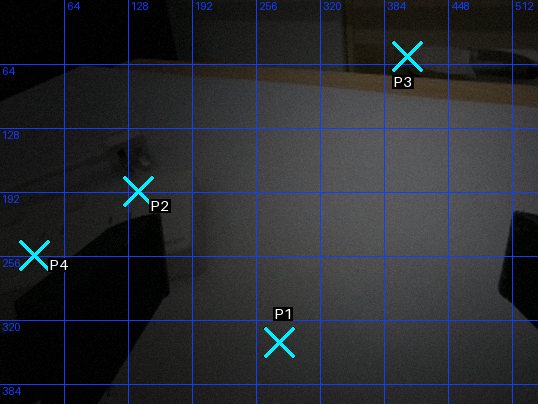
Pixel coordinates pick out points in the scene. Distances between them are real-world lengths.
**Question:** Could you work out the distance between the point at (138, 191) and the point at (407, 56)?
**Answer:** 76.9 inches.

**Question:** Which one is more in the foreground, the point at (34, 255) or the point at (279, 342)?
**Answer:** The point at (279, 342).

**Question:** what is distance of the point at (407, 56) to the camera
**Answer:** 73.5 inches.

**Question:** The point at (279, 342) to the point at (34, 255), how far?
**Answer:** 6.4 inches.

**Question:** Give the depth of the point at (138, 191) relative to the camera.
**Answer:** 10.6 inches.

